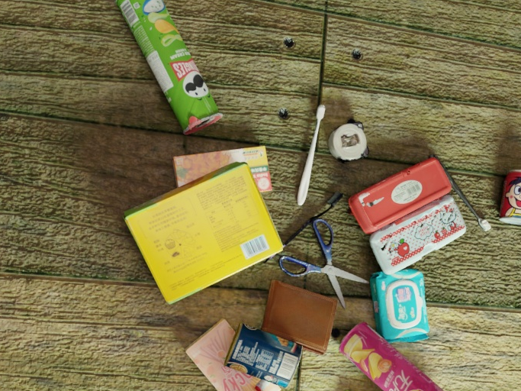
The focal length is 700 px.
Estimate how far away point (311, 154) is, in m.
1.217
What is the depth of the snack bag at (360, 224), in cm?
124.9
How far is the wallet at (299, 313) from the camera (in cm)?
119.4
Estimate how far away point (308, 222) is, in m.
1.212
